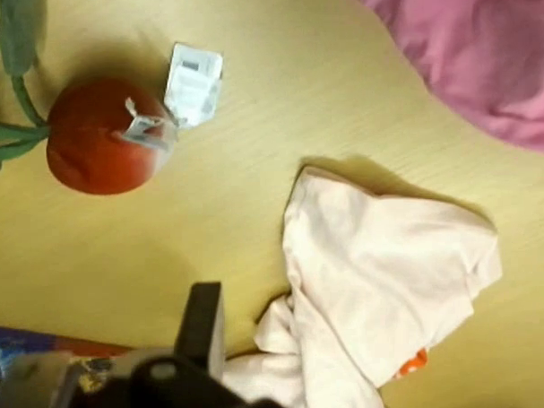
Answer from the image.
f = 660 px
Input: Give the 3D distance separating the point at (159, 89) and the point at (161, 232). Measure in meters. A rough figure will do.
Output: 0.12m
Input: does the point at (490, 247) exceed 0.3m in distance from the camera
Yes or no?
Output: yes
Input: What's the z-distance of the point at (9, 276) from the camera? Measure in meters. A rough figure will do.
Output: Around 0.53m.
